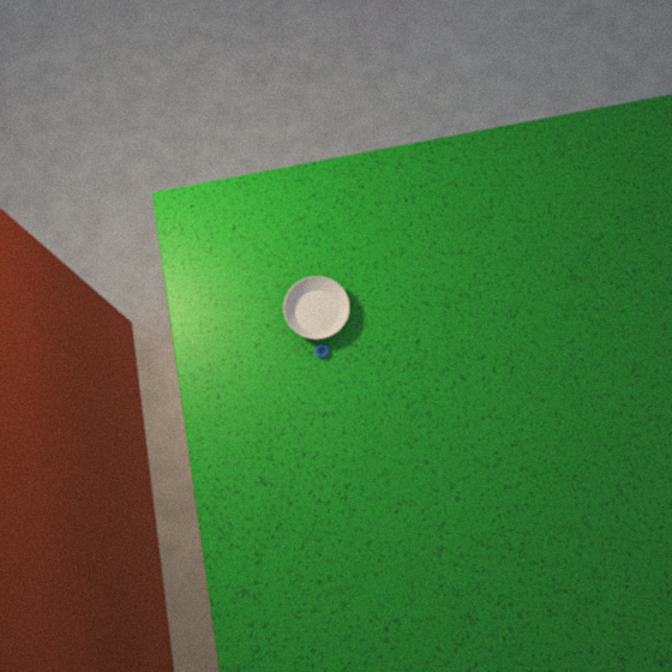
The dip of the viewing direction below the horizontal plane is 74 degrees.
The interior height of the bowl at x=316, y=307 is 2.2 centimetres.
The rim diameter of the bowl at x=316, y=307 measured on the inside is 10.7 centimetres.
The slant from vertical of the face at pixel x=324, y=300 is 89 degrees.
